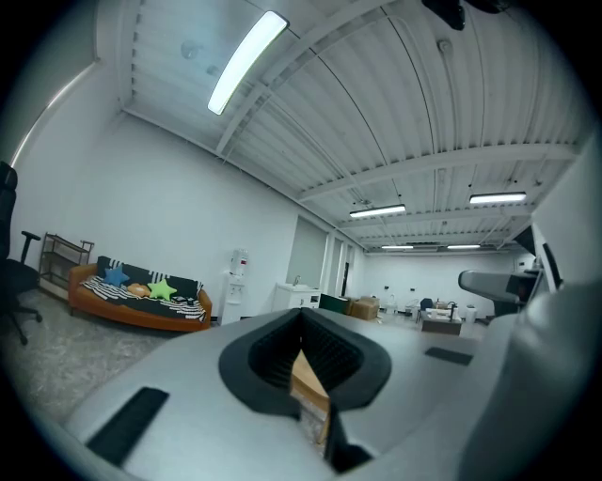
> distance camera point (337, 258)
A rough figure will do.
4.9 m
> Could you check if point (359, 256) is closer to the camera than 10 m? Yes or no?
yes
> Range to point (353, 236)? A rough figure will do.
5.2 m
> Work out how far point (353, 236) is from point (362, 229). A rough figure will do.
0.6 m
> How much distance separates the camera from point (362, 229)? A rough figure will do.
4.7 m
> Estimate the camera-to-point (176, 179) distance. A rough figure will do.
1.6 m
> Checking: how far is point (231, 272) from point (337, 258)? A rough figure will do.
3.7 m
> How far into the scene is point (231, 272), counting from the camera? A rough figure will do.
2.1 m
